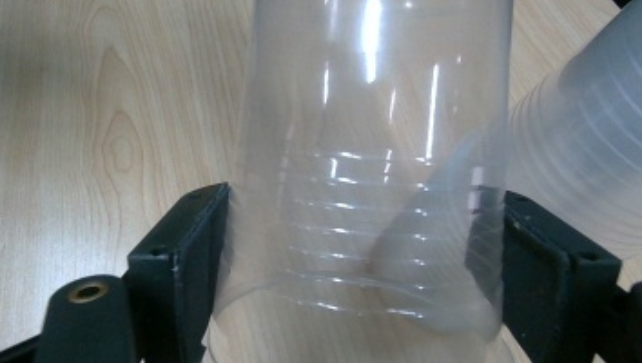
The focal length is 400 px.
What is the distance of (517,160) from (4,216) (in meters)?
0.238

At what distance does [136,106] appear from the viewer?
0.815ft

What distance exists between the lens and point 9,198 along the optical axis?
0.205m

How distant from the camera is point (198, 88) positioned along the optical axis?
0.264 meters

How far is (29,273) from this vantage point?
189 mm

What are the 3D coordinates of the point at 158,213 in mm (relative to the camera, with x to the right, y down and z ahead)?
(-90, 18, 216)

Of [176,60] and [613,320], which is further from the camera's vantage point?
[176,60]

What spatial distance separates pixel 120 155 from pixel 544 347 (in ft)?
0.749

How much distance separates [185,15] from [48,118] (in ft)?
0.407

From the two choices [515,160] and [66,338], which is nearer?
[66,338]

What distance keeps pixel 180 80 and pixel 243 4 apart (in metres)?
0.093

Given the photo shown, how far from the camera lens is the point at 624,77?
9.3 centimetres

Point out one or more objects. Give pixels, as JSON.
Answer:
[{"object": "single clear plastic cup", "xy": [372, 175]}]

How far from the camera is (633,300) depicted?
0.210 feet

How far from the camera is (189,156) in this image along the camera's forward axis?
0.779 feet

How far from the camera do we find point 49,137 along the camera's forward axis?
22.7 cm

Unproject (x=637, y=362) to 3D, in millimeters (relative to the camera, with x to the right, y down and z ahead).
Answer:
(49, 28, 61)
